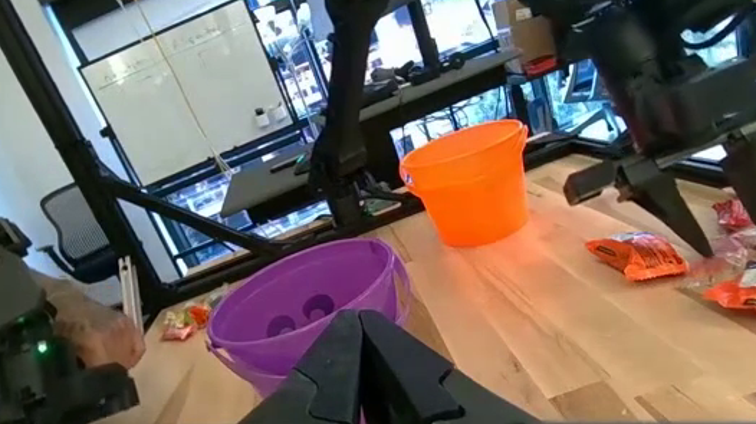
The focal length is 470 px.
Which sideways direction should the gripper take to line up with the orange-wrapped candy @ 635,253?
Right.
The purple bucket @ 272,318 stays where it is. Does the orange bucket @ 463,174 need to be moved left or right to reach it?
Left.
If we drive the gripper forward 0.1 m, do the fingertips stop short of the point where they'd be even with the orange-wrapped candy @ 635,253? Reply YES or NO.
YES.
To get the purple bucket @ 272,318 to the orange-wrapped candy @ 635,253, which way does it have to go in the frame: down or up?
Up.
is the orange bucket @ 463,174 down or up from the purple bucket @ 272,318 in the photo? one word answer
Up.
